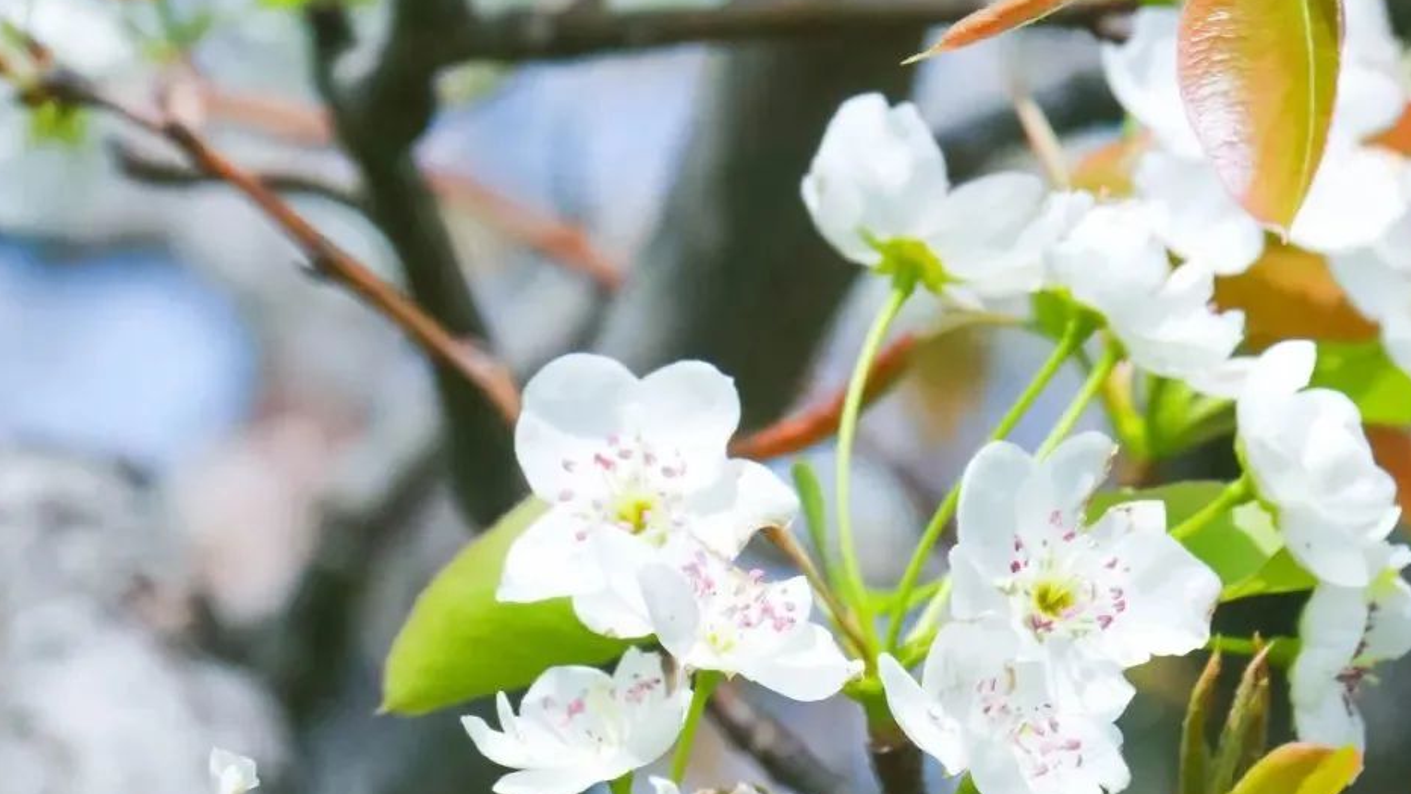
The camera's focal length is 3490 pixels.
Q: Edge to edge, how wide is the small green leaflet located at column 483, row 631? Roughly is fine.
A: roughly 22 mm
Q: Can you estimate how far the small green leaflet located at column 483, row 631 is from the reddish-orange young leaf located at column 1263, row 68? Roughly is fine.
A: roughly 104 mm
